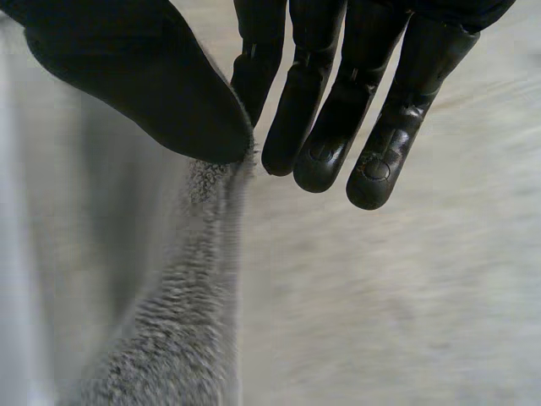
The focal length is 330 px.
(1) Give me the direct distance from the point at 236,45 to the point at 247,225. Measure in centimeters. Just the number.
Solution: 39.1
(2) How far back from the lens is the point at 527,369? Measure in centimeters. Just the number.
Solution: 50.1
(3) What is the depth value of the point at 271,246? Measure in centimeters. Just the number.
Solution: 56.9
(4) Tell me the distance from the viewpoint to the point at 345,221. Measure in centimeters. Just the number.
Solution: 57.6
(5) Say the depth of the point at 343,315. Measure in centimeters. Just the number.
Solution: 53.2
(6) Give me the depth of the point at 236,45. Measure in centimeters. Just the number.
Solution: 70.1
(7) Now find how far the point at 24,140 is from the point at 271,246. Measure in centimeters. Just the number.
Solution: 53.8
